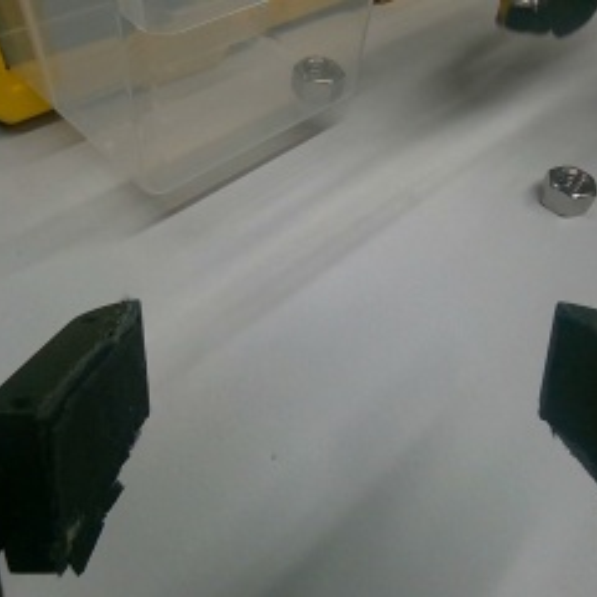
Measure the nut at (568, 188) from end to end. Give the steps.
True span ≈ 2.3 cm
Edges: (568, 167), (568, 217)
Span in the image = 217 − 167 = 50 px
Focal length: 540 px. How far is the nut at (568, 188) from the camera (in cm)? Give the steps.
Distance from the camera = focal length × true span ÷ span in the image = 540 × 2.3 ÷ 50 = 24.8 cm
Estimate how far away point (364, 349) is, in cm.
19.6
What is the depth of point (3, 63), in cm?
23.3
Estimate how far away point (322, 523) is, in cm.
15.8
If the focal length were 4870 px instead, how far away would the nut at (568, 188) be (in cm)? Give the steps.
Distance from the camera = focal length × true span ÷ span in the image = 4870 × 2.3 ÷ 50 = 224.0 cm
